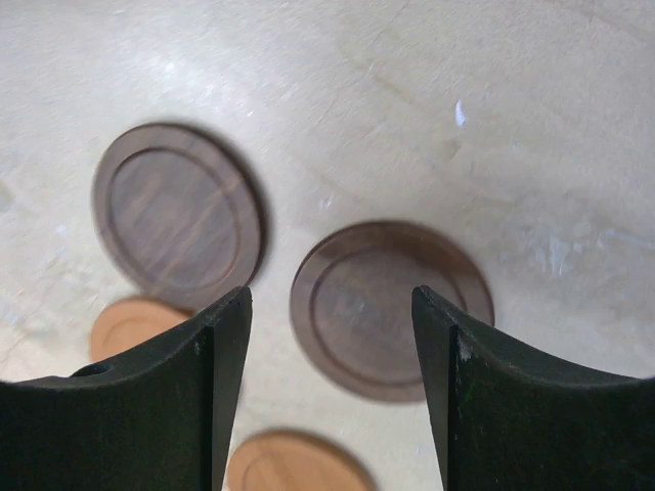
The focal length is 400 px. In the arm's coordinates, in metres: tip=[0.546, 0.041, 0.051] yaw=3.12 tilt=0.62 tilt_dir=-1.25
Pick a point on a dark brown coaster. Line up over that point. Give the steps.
Dark brown coaster: at (355, 281)
Where the gripper would land: (346, 268)
Offset right in the picture ≈ 0.004 m
Offset up in the picture ≈ -0.006 m
Picture right, in the arm's axes = (cos(yaw), sin(yaw)) = (cos(3.12), sin(3.12)) = (-1.000, 0.022)
Picture up, in the arm's axes = (-sin(yaw), cos(yaw)) = (-0.022, -1.000)
Move = offset right × picture right + offset up × picture up = 0.004 × (-1.000, 0.022) + (-0.006) × (-0.022, -1.000) = (-0.004, 0.006) m
Goal = tip + move = (0.546, 0.041) + (-0.004, 0.006) = (0.542, 0.047) m
Distance to move = √((-0.004)² + 0.006²) = 0.007 m
Lined up to begin with (within 0.02 m)? 0.007 < 0.02, so yes
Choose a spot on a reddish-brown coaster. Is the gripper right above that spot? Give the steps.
Reddish-brown coaster: at (128, 322)
Where the gripper would land: (346, 268)
Offset right in the picture ≈ -0.121 m
Offset up in the picture ≈ -0.043 m
Picture right, in the arm's axes = (cos(yaw), sin(yaw)) = (cos(3.12), sin(3.12)) = (-1.000, 0.022)
Picture up, in the arm's axes = (-sin(yaw), cos(yaw)) = (-0.022, -1.000)
Move = offset right × picture right + offset up × picture up = -0.121 × (-1.000, 0.022) + (-0.043) × (-0.022, -1.000) = (0.122, 0.040) m
Goal = tip + move = (0.546, 0.041) + (0.122, 0.040) = (0.668, 0.081) m
Distance to move = √(0.122² + 0.040²) = 0.128 m
Lined up (within 0.02 m)? 0.128 ≥ 0.02, so no
